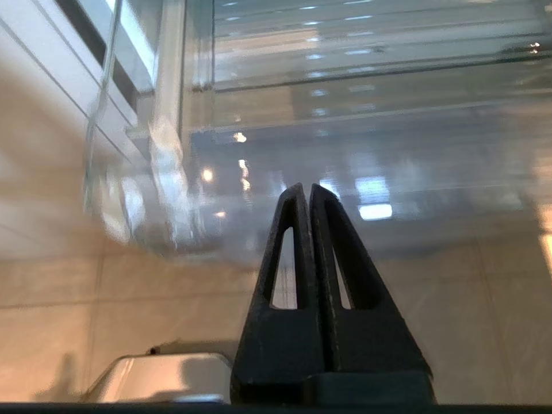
**Question:** How far from the spot at column 162, row 369 is the floor tiles at column 22, row 299, in inches? Use a full sentence.
**Answer:** The direct distance between the floor tiles at column 22, row 299 and the spot at column 162, row 369 works out to 26.4 inches.

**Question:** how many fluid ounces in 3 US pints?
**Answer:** 3 US pints is 48 US fluid ounces.

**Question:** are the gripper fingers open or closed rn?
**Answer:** They're closed, with the tips together.

**Question:** Find the distance between the floor tiles at column 22, row 299 and the camera. Answer in inches. Use a full sentence.
**Answer:** In this image, the depth of the floor tiles at column 22, row 299 is roughly 47.4 inches.

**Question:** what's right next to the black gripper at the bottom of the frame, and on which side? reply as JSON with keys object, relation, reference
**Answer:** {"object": "shiny silver-grey object with rounded corners", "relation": "left of", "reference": "black gripper"}

**Question:** Find the distance between the spot at column 204, row 283 and the spot at column 228, row 303. Answer in inches. Use a full sentence.
**Answer:** The segment joining the spot at column 204, row 283 and the spot at column 228, row 303 has a length of 4.0 inches.

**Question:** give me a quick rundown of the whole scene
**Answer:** The wrist view looks down past the robot's fingers at a clear plastic bin or drawer with lots of light reflections on it. Below it is a beige tiled floor, and there are white panels at the upper left.

